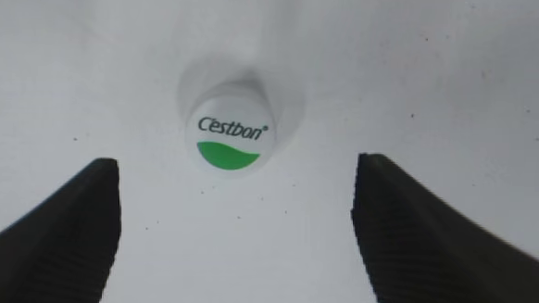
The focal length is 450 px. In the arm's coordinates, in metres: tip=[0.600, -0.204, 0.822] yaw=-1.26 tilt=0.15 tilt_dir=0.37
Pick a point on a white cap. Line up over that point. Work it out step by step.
White cap: at (231, 126)
Where the gripper would land: (239, 148)
Offset right in the image ≈ -0.003 m
Offset up in the image ≈ 0.007 m
Image right, in the arm's axes = (cos(yaw), sin(yaw)) = (cos(-1.26), sin(-1.26)) = (0.306, -0.952)
Image up, in the arm's axes = (-sin(yaw), cos(yaw)) = (0.952, 0.306)
Move = offset right · image right + offset up · image up = -0.003 · (0.306, -0.952) + 0.007 · (0.952, 0.306) = (0.006, 0.005) m
New position = tip + move = (0.600, -0.204) + (0.006, 0.005) = (0.606, -0.199) m
Distance to move = √(0.006² + 0.005²) = 0.008 m
Lined up already (within 0.02 m)? 0.008 < 0.02, so yes
